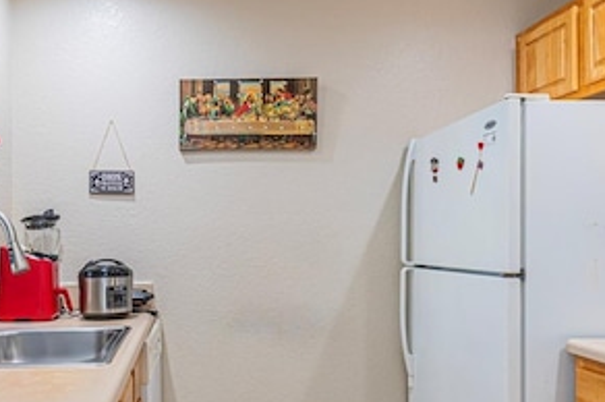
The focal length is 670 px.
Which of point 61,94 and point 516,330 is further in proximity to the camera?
point 61,94

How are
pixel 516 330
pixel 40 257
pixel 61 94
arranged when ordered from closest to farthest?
pixel 516 330, pixel 40 257, pixel 61 94

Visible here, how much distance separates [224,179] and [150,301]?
666mm

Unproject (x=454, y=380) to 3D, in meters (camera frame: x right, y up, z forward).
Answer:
(0.56, -0.67, 2.50)

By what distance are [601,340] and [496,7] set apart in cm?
176

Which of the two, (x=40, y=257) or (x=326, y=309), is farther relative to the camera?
(x=326, y=309)

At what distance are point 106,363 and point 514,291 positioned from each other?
50.4 inches

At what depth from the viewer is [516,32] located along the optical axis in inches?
129

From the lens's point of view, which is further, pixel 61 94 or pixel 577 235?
pixel 61 94

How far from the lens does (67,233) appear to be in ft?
9.78

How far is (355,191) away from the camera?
314 centimetres

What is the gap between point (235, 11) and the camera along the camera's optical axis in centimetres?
316

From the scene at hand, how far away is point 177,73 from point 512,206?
5.45ft

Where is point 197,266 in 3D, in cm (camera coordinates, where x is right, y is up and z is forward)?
(-49, -31, 304)

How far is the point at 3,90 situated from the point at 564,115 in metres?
2.24

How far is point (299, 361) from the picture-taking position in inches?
120

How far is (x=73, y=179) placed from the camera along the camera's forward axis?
9.86 ft

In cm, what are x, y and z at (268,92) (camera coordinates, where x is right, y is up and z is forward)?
(-17, 49, 312)

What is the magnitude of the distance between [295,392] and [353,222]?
2.74ft

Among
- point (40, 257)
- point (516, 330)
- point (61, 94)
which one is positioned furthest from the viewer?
point (61, 94)

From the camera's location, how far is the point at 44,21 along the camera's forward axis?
3051 mm

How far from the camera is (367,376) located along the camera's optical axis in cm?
308

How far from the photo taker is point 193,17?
3130mm
